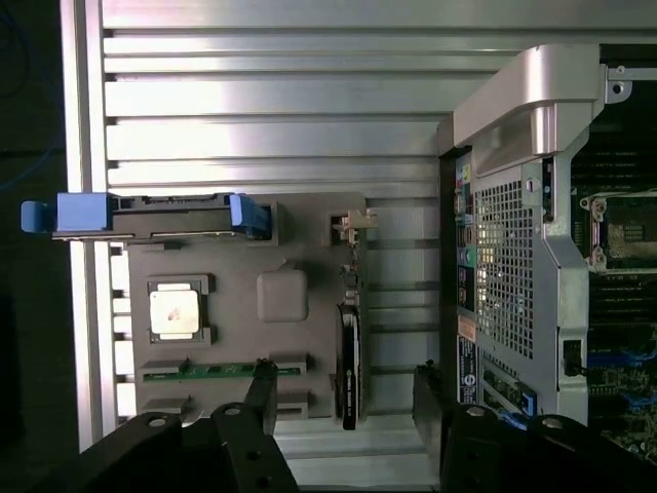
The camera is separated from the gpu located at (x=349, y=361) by 30.2 centimeters.
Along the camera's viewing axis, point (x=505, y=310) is 27.7 centimeters out.
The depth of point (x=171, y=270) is 36.8 centimeters.
